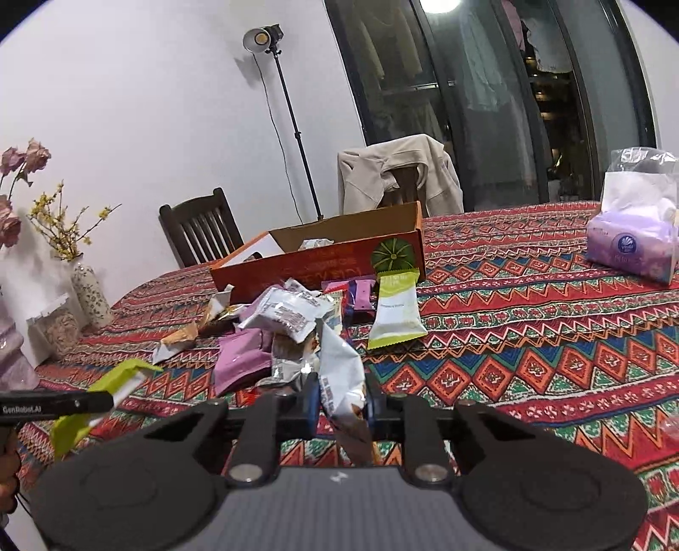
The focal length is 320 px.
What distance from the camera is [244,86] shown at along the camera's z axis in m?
1.496

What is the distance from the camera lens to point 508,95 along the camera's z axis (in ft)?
5.152

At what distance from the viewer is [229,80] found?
1.369m

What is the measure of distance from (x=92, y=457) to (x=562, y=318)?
0.339 metres

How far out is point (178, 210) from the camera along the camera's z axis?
3.388 feet

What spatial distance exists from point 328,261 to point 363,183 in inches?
39.99

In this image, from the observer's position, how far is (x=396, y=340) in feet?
0.916

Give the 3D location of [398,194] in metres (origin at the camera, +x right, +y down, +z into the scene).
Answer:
(0.256, -0.490, 1.316)

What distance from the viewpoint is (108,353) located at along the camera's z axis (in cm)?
46.1

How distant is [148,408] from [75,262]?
55.5 cm

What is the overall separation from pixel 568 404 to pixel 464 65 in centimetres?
233.9

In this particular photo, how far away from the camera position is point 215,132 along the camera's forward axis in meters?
1.275

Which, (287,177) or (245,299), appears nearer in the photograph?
(245,299)

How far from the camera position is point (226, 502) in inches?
1.80

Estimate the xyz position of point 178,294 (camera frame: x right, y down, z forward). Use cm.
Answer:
(-38.4, -2.6, 67.8)

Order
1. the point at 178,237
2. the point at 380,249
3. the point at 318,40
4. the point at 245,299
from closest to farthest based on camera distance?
1. the point at 380,249
2. the point at 245,299
3. the point at 178,237
4. the point at 318,40

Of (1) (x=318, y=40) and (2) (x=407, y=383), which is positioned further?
(1) (x=318, y=40)

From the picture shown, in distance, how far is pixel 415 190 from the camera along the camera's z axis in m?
1.285

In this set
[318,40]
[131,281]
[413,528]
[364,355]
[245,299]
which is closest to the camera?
[413,528]

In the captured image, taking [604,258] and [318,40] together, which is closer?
[604,258]

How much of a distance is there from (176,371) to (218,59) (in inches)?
70.71

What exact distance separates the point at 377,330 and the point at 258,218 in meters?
1.459

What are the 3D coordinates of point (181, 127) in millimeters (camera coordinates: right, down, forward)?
(-677, -757, 1060)
